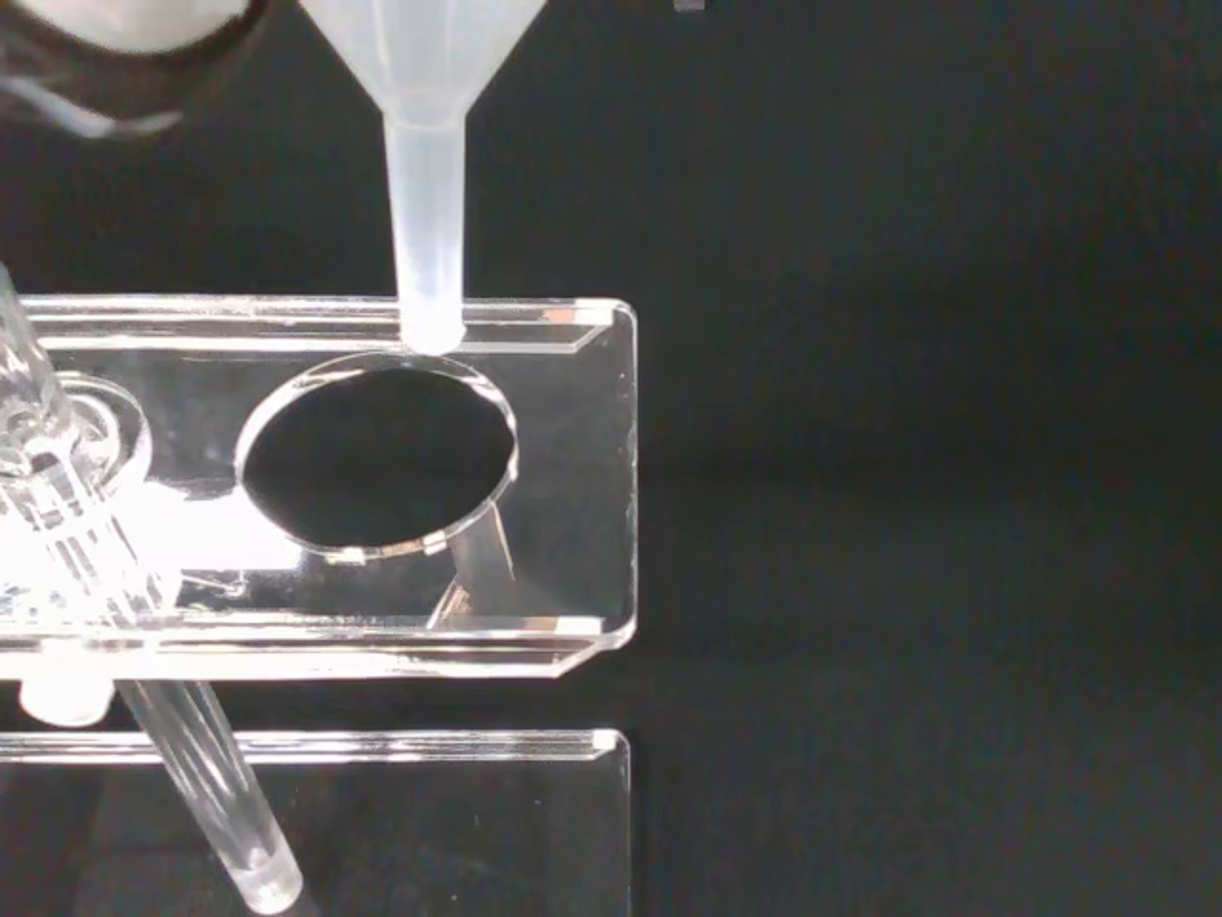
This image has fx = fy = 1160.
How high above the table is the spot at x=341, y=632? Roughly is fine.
approximately 18 cm
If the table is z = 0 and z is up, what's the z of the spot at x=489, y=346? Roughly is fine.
approximately 19 cm
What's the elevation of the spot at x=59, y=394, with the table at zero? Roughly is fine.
approximately 19 cm
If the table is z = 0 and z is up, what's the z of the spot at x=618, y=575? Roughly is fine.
approximately 19 cm
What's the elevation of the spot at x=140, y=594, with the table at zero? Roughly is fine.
approximately 18 cm
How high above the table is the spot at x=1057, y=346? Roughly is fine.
approximately 0 cm
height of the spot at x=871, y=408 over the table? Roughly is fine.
approximately 0 cm
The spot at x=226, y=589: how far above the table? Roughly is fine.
approximately 18 cm
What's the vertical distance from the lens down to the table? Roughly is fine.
approximately 33 cm
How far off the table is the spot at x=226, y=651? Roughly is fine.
approximately 18 cm
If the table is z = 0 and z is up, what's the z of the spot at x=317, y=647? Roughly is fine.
approximately 18 cm
